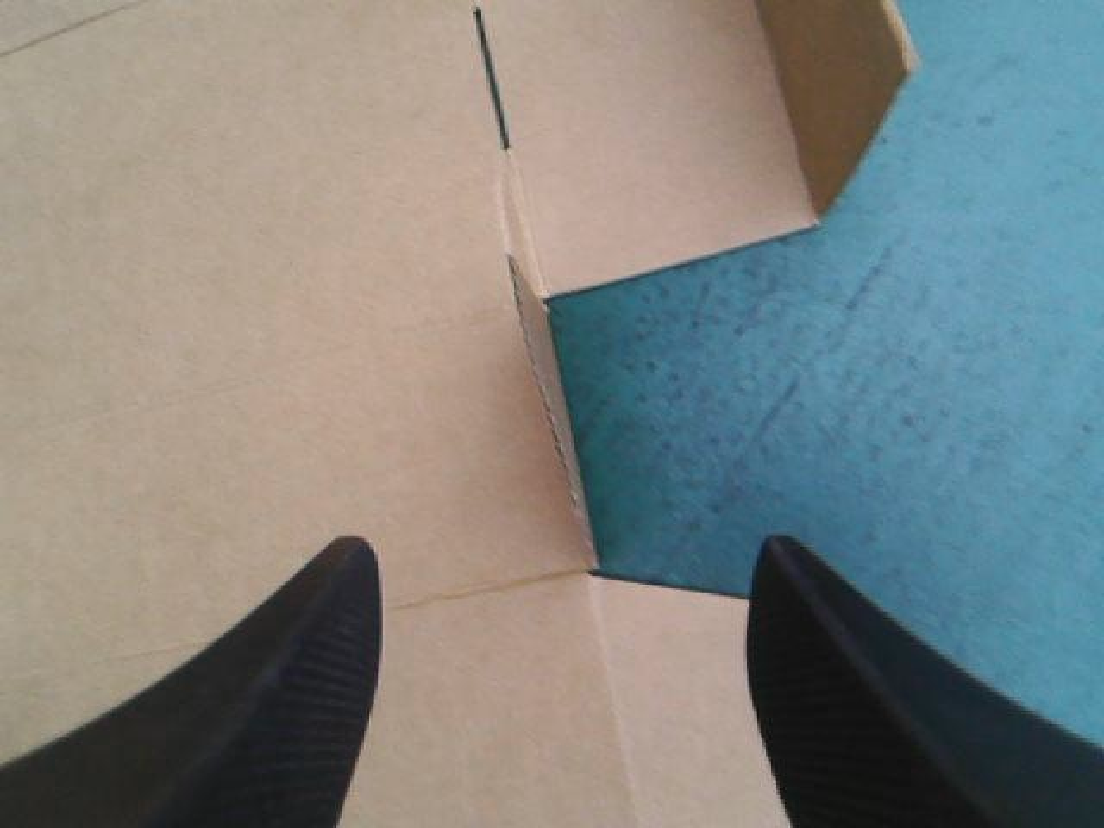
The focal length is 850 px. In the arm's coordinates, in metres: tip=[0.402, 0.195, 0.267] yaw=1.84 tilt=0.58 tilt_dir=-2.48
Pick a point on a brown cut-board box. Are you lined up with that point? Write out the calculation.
Brown cut-board box: pixel (282, 259)
Where the gripper would land: (679, 552)
Gap right in the picture ≈ -0.162 m
Gap up in the picture ≈ 0.114 m
Picture right, in the arm's axes = (cos(yaw), sin(yaw)) = (cos(1.84), sin(1.84)) = (-0.266, 0.964)
Picture up, in the arm's axes = (-sin(yaw), cos(yaw)) = (-0.964, -0.266)
Move = gap right · picture right + gap up · picture up = -0.162 · (-0.266, 0.964) + 0.114 · (-0.964, -0.266) = (-0.067, -0.186) m
New position = tip + move = (0.402, 0.195) + (-0.067, -0.186) = (0.335, 0.009) m
Distance to move = √((-0.067)² + (-0.186)²) = 0.198 m
Lined up (within 0.02 m)? 0.198 ≥ 0.02, so no
